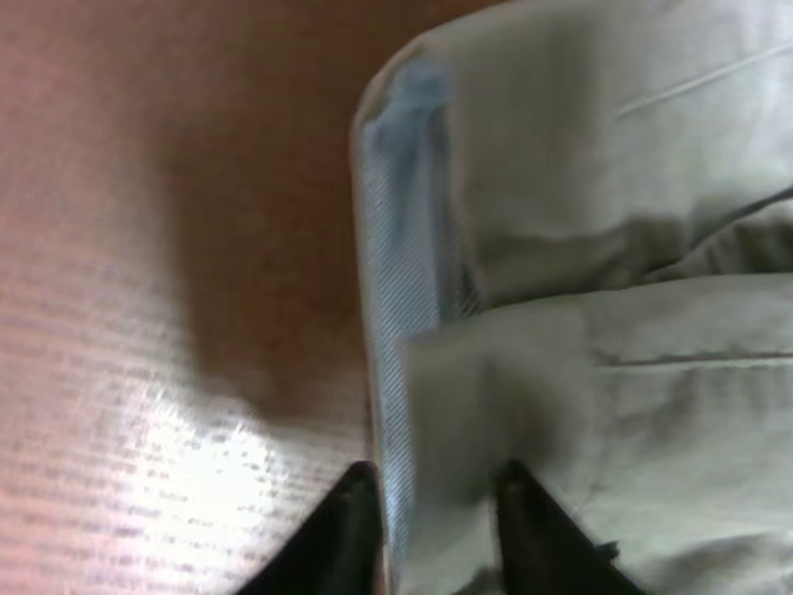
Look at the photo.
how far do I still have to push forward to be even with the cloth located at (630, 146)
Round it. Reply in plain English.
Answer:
Only counting the approach direction, the cloth located at (630, 146) is forward of the fingertip plane by 4 cm.
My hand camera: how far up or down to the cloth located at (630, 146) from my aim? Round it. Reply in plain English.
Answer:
In the end effector frame, the vertical misalignment between the approach axis and the cloth located at (630, 146) is 5 cm up.
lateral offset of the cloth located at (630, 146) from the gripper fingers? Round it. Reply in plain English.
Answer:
Seen from the wrist camera, the cloth located at (630, 146) is offset from the fingertips by 4 cm to the right.
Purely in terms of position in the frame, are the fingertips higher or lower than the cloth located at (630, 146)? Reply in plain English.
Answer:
The fingertips are lower in the frame.
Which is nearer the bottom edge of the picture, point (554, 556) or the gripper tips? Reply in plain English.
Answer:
Point (554, 556) is closer to the bottom edge than the gripper tips.
